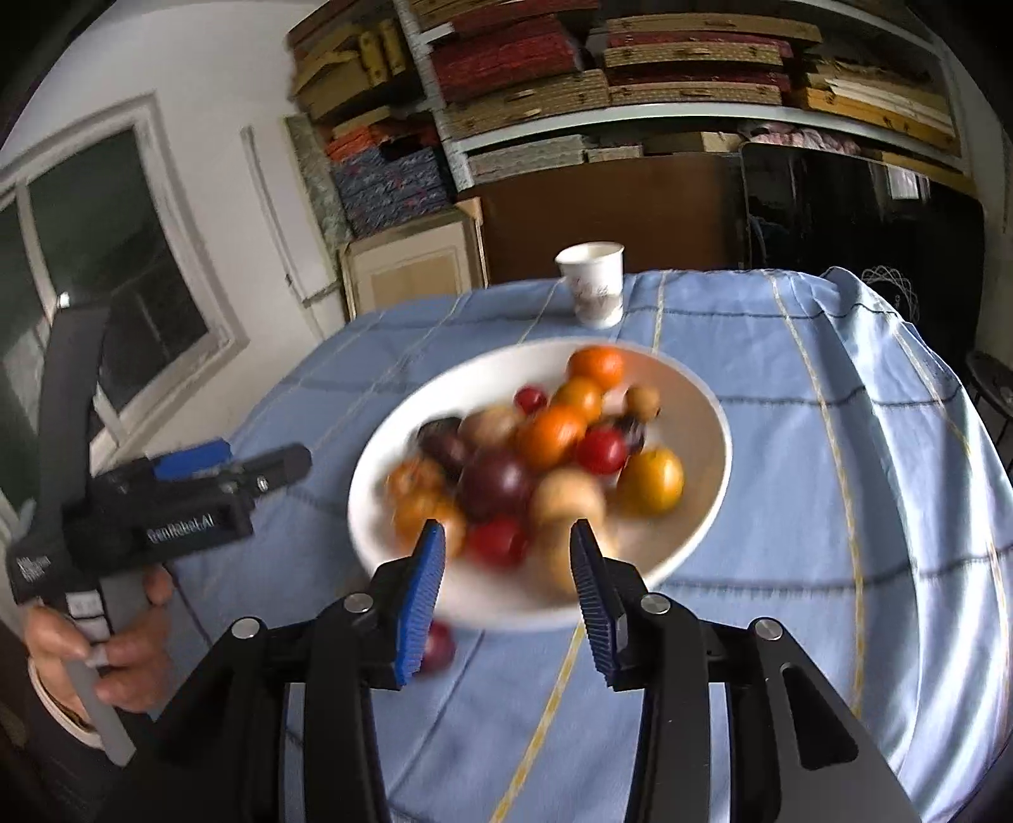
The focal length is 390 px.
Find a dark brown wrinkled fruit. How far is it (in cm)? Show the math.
Position in the image: (494, 484)
Edges: (457, 489), (532, 479)
Apparent size = √((532 − 457)² + (489 − 479)²) = 76 px
Physical size ≈ 4.2 cm
Depth = focal length × physical size / apparent size = 390 × 4.2 / 76 = 21.6 cm
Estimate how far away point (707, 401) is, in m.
0.236
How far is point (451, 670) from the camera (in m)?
0.180
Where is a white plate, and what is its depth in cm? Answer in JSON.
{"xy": [480, 598], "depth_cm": 19.7}
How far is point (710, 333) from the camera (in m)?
0.364
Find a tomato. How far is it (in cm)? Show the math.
Position in the image: (603, 452)
Edges: (589, 471), (618, 431)
Apparent size = √((618 − 589)² + (471 − 431)²) = 49 px
Physical size ≈ 2.9 cm
Depth = focal length × physical size / apparent size = 390 × 2.9 / 49 = 23.1 cm
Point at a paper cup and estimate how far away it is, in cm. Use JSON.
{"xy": [589, 267], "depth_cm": 37.6}
